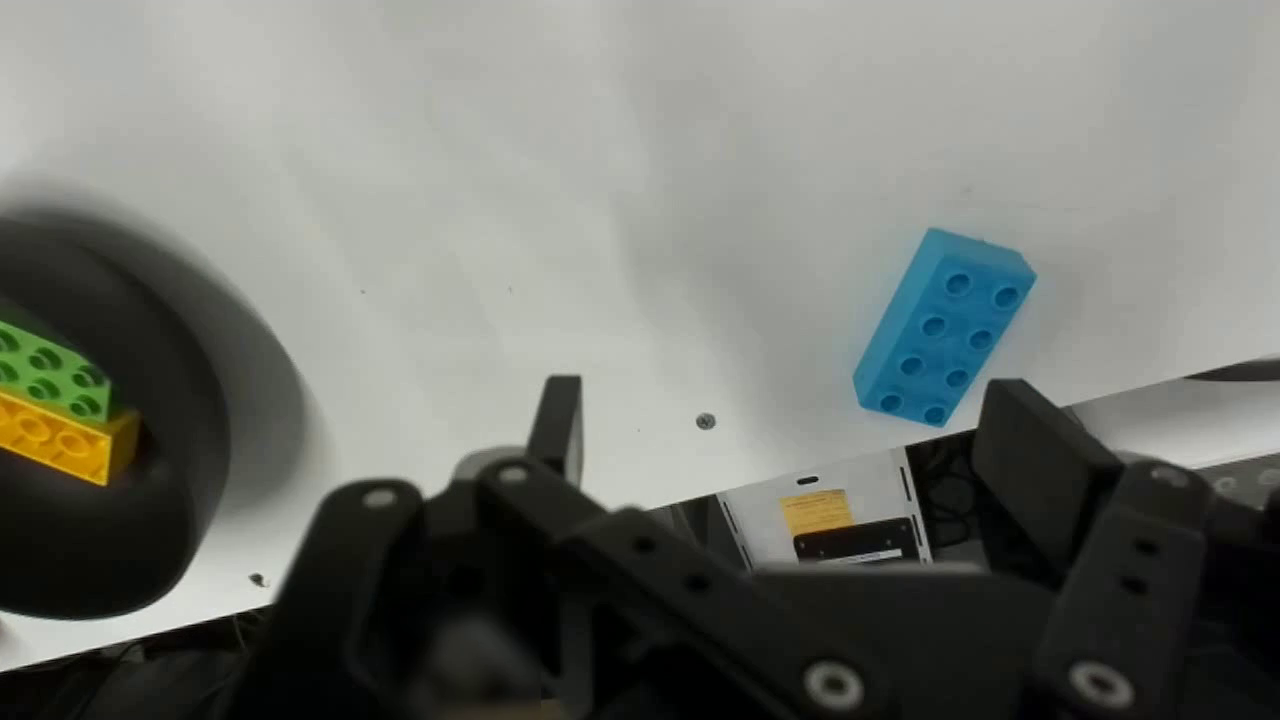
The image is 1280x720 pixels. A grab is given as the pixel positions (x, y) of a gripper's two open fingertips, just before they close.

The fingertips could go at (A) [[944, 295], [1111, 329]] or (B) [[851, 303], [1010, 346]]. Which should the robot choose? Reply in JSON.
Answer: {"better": "B", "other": "finger_hits_object"}

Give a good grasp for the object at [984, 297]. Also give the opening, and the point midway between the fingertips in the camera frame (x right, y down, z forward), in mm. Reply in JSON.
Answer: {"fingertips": [[860, 300], [1004, 344]], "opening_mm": 54, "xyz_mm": [102, -14, 257]}

